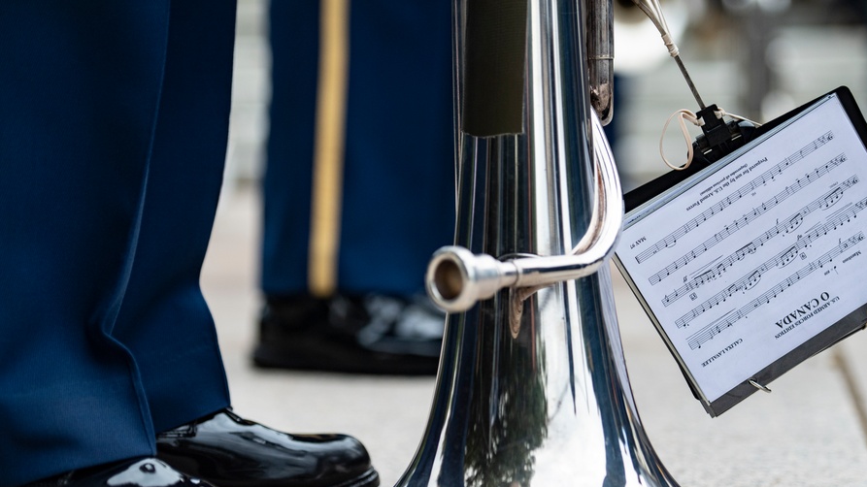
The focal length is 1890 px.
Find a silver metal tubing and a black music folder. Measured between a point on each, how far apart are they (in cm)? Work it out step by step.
Silver metal tubing: at (495, 274), depth ~ 119.1 cm
Black music folder: at (775, 250), depth ~ 134.4 cm
Difference across the image ~ 20.0 cm
Depth difference = 134.4 - 119.1 = 15.3 cm
Distance = sqrt(difference across the image**2 + depth difference**2) = sqrt(20.0**2 + 15.3**2) = 25.2 cm
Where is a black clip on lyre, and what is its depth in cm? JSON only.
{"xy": [715, 128], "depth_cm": 133.5}
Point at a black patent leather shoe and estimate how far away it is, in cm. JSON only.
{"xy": [271, 462], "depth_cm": 148.8}
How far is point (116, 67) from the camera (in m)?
1.312
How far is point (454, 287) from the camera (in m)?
1.176
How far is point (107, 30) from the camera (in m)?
1.302
